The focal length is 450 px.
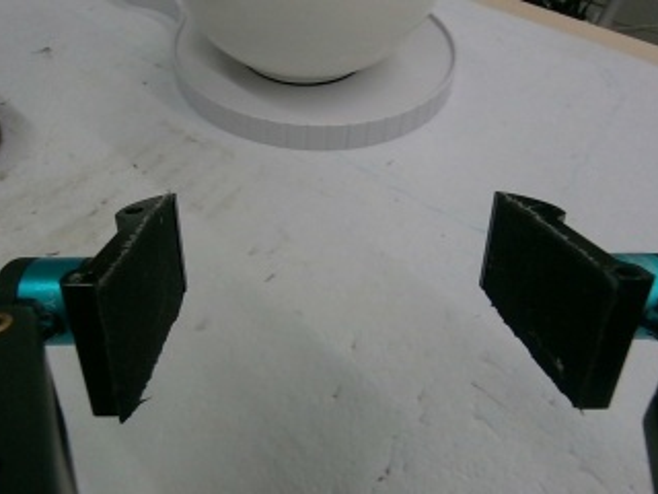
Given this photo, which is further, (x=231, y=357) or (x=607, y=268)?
(x=231, y=357)

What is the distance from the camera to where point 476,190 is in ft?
0.705

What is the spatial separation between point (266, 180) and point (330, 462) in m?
0.125

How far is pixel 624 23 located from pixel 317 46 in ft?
6.684

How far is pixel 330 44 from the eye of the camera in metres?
0.196

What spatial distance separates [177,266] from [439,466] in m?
0.100

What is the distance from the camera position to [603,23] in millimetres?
1511

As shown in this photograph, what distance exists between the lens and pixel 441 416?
0.490 feet

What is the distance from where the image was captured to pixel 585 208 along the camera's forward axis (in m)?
0.213

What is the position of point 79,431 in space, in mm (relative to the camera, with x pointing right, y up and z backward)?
(-80, -59, -137)

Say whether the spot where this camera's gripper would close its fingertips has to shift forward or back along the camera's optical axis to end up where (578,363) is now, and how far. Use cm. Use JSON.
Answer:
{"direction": "back", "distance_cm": 3.0}

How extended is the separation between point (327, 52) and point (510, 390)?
15.6 cm

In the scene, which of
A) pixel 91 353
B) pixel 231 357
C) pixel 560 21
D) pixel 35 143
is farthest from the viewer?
pixel 560 21

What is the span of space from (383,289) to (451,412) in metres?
0.051

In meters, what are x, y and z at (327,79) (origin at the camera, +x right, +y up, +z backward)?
(-0.001, 0.086, -0.230)

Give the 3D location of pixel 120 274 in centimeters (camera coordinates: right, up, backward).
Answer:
(-3.7, -0.5, -7.7)

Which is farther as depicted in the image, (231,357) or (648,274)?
(231,357)

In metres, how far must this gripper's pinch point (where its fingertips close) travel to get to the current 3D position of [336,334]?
0.058

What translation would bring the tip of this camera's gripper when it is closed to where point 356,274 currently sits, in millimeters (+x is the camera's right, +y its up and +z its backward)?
(10, -5, -68)

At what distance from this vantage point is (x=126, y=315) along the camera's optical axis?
0.079 m

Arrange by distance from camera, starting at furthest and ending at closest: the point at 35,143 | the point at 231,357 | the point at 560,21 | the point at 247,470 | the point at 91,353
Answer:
the point at 560,21, the point at 35,143, the point at 231,357, the point at 247,470, the point at 91,353

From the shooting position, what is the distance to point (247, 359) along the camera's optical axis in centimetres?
15.6

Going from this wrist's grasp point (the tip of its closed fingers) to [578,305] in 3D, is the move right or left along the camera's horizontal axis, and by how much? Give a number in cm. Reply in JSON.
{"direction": "right", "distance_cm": 4.4}

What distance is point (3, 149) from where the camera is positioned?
0.691ft

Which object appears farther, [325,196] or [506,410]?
[325,196]

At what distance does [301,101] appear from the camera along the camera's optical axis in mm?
227

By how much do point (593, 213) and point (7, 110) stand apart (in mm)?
301
